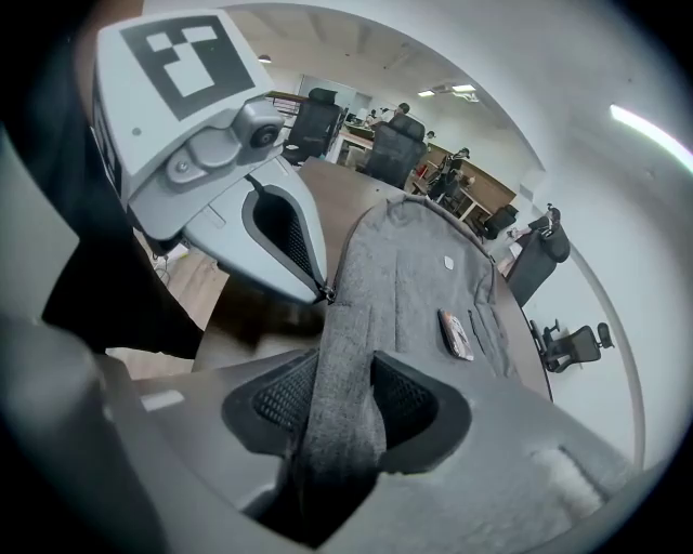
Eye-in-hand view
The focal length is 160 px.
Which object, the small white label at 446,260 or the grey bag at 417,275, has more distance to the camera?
the small white label

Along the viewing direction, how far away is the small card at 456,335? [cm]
17.3 cm

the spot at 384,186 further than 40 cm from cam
yes

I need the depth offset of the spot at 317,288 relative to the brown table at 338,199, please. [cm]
-22.0 cm

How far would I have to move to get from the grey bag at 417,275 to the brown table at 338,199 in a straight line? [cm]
24.5 cm

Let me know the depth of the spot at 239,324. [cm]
13.8 cm

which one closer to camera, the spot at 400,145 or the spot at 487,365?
the spot at 487,365

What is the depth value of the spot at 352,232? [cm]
17.2 cm

